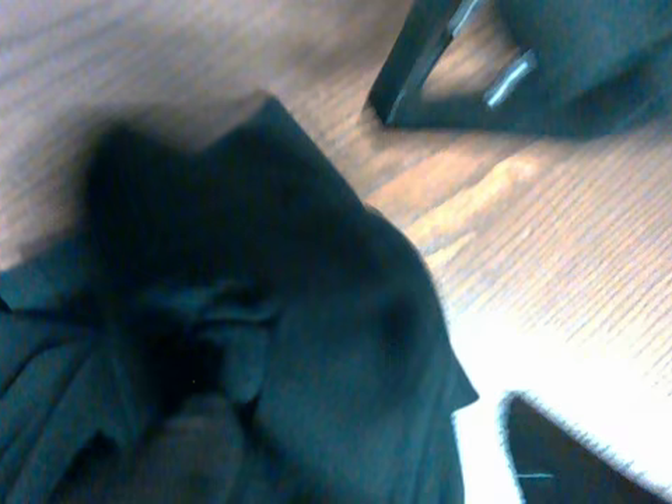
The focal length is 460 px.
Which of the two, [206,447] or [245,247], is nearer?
[206,447]

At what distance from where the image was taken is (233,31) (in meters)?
0.242

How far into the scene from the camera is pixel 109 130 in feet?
0.779

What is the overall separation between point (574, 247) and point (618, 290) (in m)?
0.035

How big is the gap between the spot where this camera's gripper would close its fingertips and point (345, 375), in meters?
0.123

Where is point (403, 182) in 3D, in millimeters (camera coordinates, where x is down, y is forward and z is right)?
(-37, 241, 37)

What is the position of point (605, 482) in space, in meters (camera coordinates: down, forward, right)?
(0.032, 0.060, 0.037)

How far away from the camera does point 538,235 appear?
242 mm

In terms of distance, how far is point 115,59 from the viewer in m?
0.240

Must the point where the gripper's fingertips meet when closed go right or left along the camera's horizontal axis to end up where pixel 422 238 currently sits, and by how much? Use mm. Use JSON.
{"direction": "right", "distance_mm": 41}

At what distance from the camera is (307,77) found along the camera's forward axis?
24.3cm

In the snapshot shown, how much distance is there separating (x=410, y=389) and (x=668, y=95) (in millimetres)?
223

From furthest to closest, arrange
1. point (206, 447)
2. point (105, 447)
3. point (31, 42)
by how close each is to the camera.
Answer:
point (31, 42) → point (105, 447) → point (206, 447)

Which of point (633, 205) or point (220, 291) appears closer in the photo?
point (220, 291)

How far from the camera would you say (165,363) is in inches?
8.44

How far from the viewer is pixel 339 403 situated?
21.4 centimetres

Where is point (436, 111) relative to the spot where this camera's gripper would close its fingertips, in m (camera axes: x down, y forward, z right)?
(-0.081, 0.054, 0.028)

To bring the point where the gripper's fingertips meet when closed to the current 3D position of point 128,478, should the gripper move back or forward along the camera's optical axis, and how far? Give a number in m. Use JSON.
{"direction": "back", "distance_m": 0.032}

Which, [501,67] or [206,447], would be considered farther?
[501,67]

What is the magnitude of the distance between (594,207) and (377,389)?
156mm

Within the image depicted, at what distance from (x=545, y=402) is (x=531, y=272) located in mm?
71

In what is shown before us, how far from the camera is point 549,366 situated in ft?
0.783

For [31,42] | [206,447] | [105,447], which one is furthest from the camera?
[31,42]

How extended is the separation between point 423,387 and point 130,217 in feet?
0.548

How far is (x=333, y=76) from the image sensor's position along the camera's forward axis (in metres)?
0.243

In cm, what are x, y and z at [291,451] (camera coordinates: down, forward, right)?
(9.3, 21.2, -2.0)

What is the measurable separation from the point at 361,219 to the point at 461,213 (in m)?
0.055
